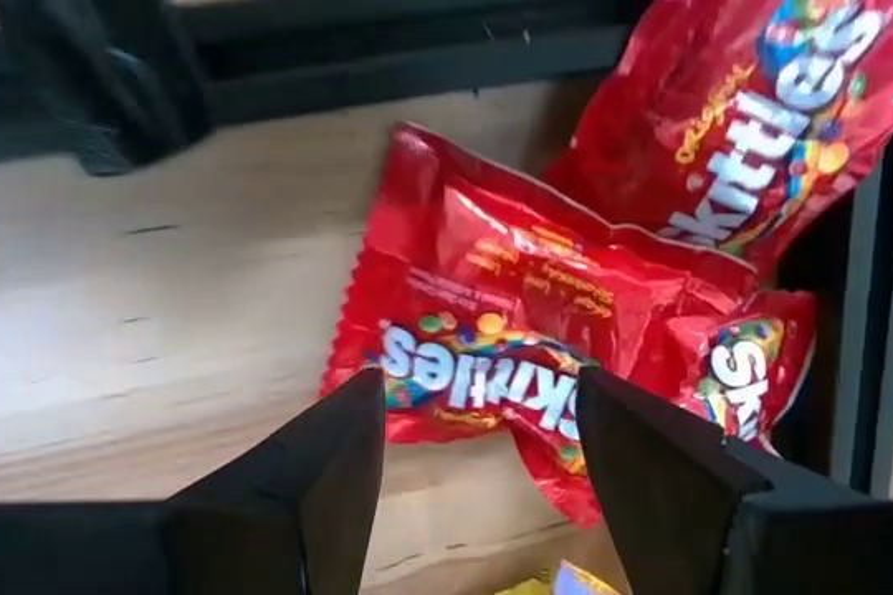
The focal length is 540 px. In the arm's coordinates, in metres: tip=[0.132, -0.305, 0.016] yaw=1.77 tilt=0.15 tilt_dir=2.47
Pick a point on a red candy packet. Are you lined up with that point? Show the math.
Red candy packet: pixel (503, 357)
Going straight down, the gripper lands at: (481, 369)
Offset right in the image ≈ 0.005 m
Offset up in the image ≈ 0.002 m
Image right, in the arm's axes = (cos(yaw), sin(yaw)) = (cos(1.77), sin(1.77)) = (-0.198, 0.980)
Image up, in the arm's axes = (-sin(yaw), cos(yaw)) = (-0.980, -0.198)
Move = offset right · image right + offset up · image up = 0.005 · (-0.198, 0.980) + 0.002 · (-0.980, -0.198) = (-0.003, 0.005) m
Target = tip + move = (0.132, -0.305) + (-0.003, 0.005) = (0.129, -0.300) m
Length of the move = √((-0.003)² + 0.005²) = 0.006 m
Lined up (within 0.02 m)? 0.006 < 0.02, so yes
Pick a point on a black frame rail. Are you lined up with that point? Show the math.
Black frame rail: pixel (875, 298)
Going straight down, the gripper lands at: (481, 369)
Offset right in the image ≈ 0.095 m
Offset up in the image ≈ 0.014 m
Image right, in the arm's axes = (cos(yaw), sin(yaw)) = (cos(1.77), sin(1.77)) = (-0.198, 0.980)
Image up, in the arm's axes = (-sin(yaw), cos(yaw)) = (-0.980, -0.198)
Move = offset right · image right + offset up · image up = 0.095 · (-0.198, 0.980) + 0.014 · (-0.980, -0.198) = (-0.033, 0.090) m
Target = tip + move = (0.132, -0.305) + (-0.033, 0.090) = (0.099, -0.215) m
Length of the move = √((-0.033)² + 0.090²) = 0.096 m
Lined up (within 0.02 m)? 0.096 ≥ 0.02, so no
